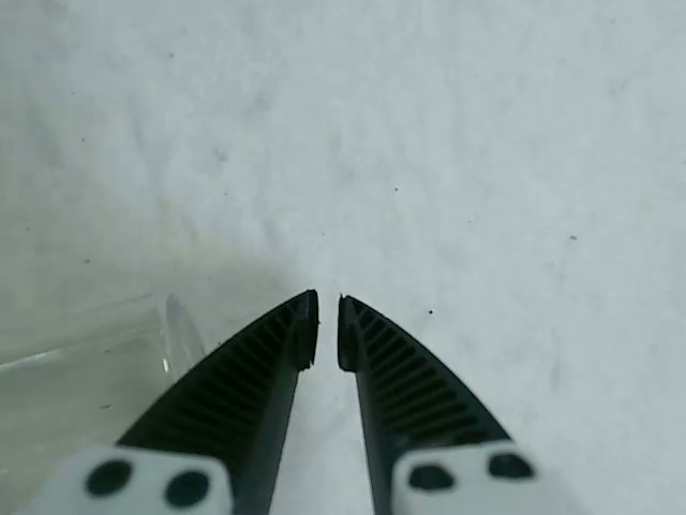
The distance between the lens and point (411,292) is 15.4 cm.
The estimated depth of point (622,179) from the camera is 16.5 cm.
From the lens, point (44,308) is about 13.9 cm away.
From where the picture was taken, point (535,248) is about 16.0 cm away.
